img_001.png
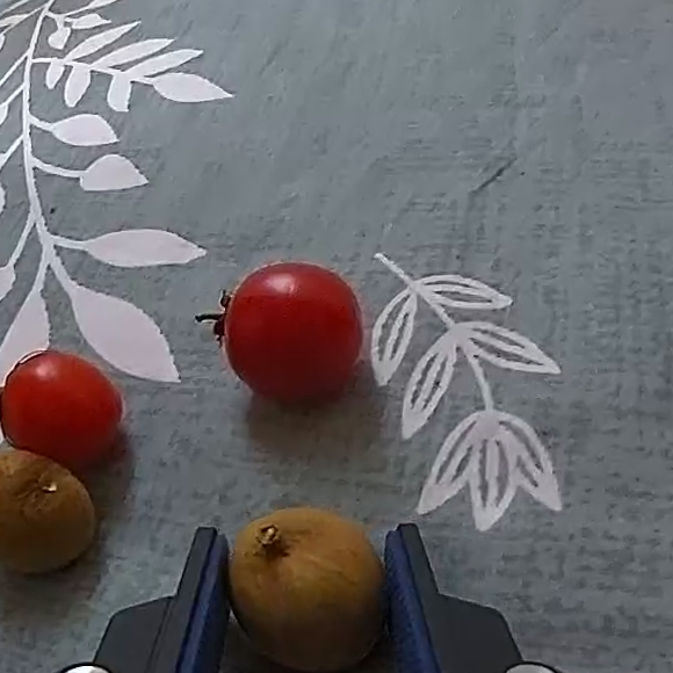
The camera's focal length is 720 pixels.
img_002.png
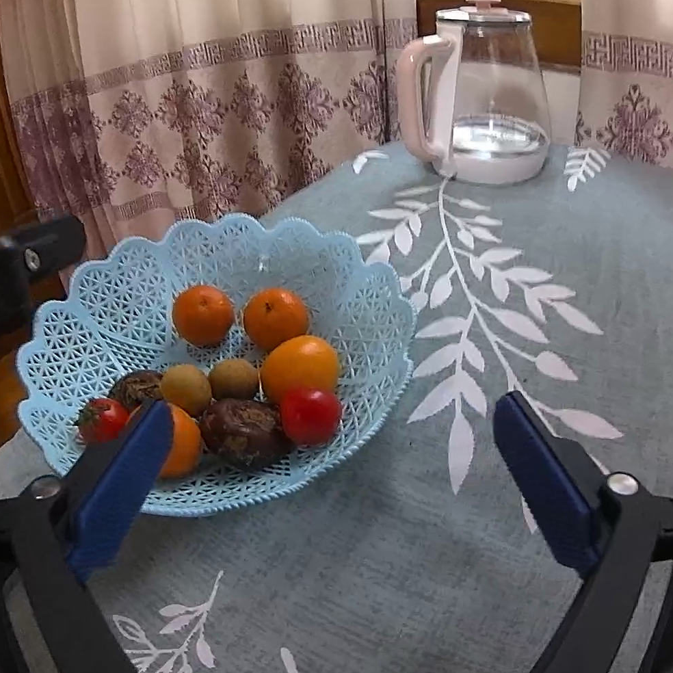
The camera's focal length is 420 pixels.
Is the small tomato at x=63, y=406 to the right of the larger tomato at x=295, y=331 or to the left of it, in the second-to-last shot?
Left

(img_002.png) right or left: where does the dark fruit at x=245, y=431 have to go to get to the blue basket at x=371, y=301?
Right

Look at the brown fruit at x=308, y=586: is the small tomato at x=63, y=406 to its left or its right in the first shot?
Left

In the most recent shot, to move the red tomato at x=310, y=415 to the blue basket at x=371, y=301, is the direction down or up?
Up

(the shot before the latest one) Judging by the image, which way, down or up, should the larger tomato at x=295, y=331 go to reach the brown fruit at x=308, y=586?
Down

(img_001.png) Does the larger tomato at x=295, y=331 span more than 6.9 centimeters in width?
No

